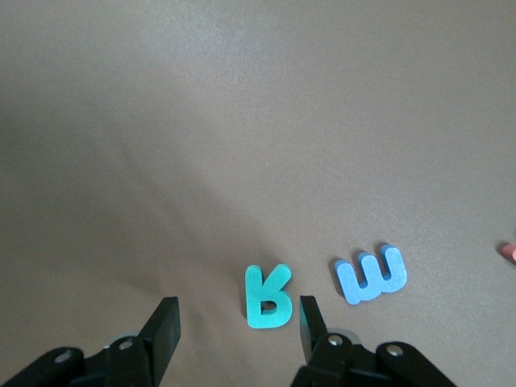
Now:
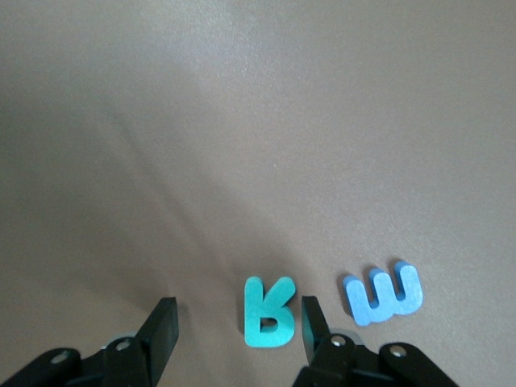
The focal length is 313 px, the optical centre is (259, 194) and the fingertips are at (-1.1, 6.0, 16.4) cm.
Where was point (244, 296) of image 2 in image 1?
[245, 283]
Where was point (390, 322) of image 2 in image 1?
[379, 300]
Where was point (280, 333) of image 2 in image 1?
[279, 314]
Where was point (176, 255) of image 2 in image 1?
[177, 247]
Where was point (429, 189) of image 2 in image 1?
[409, 178]
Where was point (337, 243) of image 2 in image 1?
[327, 230]
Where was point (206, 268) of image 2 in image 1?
[208, 258]
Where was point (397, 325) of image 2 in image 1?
[386, 302]
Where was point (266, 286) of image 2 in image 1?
[265, 273]
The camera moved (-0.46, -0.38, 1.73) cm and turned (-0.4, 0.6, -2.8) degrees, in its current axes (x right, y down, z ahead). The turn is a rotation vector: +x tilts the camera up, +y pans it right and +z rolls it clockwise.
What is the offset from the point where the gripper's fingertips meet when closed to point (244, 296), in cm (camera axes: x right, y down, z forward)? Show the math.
Match in image 1: (245, 283)
Lens distortion: small
With the camera's turn undone = (245, 283) rotated by (0.4, -0.6, 2.8) degrees = (237, 280)
Parallax in y = 280 - 296 = -16 px
Pixels from centre = 280 - 194 = 86 px
Depth = (focal length × move down - pixels from centre × move ahead) / parallax = (313 × (-0.38) - 86 × 1.73) / (-16) = (-118.94 - 148.78) / (-16) = -267.72 / (-16) = 16.7 cm
Right of the camera = (x - centre x) × depth / focal length = (244 - 259) × 16.7 / 313 = -0.8 cm
Down from the camera = (y - centre y) × depth / focal length = (296 - 194) × 16.7 / 313 = 5.4 cm
From the fingertips = (right, down, depth) - fingertips = (-0.8, 5.4, 16.7) - (-1.1, 6.0, 16.4) = (0.3, -0.6, 0.3) cm
Is that point where the fingertips would close? yes
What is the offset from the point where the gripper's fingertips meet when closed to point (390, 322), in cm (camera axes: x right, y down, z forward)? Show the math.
Match in image 1: (379, 300)
Lens distortion: small
With the camera's turn undone = (379, 300) rotated by (0.4, -0.6, 2.8) degrees = (370, 303)
Parallax in x = 370 - 390 = -20 px
Pixels from centre = 370 - 259 = 111 px
Depth = (focal length × move right - pixels from centre × move ahead) / parallax = (313 × (-0.46) - 111 × 1.73) / (-20) = (-143.98 - 192.03) / (-20) = -336.01 / (-20) = 16.8 cm
Right of the camera = (x - centre x) × depth / focal length = (390 - 259) × 16.8 / 313 = 7.0 cm
Down from the camera = (y - centre y) × depth / focal length = (322 - 194) × 16.8 / 313 = 6.9 cm
From the fingertips = (right, down, depth) - fingertips = (7.0, 6.9, 16.8) - (-1.1, 6.0, 16.4) = (8.1, 0.9, 0.4) cm
Is that point where the fingertips would close? no
